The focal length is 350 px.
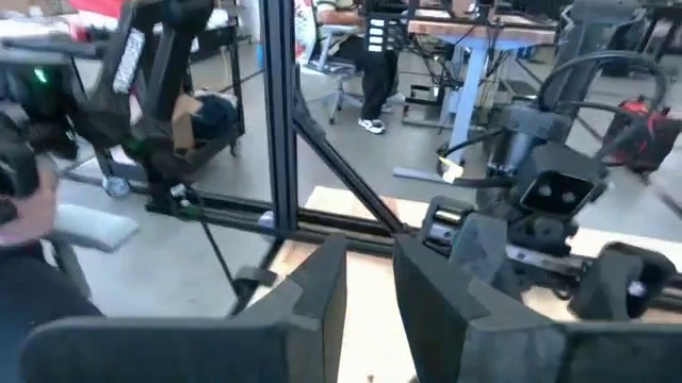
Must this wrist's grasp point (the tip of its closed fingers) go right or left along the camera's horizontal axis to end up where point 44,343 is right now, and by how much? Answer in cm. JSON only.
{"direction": "left", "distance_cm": 4.0}

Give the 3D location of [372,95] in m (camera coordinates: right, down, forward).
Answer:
(0.278, -0.782, 2.889)

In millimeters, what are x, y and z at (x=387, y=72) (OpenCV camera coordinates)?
(394, -949, 2826)

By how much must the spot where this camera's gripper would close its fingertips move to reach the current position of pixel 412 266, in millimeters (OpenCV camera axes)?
(7, 1, -25)

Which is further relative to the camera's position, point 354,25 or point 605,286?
point 354,25

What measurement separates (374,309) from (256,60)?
4067 millimetres

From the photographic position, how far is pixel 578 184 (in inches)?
10.23

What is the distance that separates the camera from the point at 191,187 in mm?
659

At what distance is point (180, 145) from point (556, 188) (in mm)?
1818

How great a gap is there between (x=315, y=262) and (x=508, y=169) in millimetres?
295

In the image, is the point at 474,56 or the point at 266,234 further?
the point at 474,56

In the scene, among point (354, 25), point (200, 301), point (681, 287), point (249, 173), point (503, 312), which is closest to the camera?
point (503, 312)

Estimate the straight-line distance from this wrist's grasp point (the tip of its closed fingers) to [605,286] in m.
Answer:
0.228

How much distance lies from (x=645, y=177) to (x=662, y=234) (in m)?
0.749

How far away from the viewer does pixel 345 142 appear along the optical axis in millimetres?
2658

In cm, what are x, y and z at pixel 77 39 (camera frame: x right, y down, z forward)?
(-100.6, -57.2, 131.6)

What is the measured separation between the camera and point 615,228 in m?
1.890

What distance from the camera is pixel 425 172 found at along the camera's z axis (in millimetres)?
2279

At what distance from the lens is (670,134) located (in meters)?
2.254

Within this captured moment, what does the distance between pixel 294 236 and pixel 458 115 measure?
64.80 inches

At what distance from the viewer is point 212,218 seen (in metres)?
0.623

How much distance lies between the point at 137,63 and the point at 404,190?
1766mm

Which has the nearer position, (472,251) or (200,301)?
(472,251)

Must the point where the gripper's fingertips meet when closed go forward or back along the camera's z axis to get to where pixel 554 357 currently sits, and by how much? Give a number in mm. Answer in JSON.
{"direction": "back", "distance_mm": 70}

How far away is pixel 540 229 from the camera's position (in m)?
0.276

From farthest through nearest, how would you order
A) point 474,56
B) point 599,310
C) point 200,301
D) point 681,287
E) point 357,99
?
1. point 357,99
2. point 474,56
3. point 200,301
4. point 681,287
5. point 599,310

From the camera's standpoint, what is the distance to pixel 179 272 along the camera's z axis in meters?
1.447
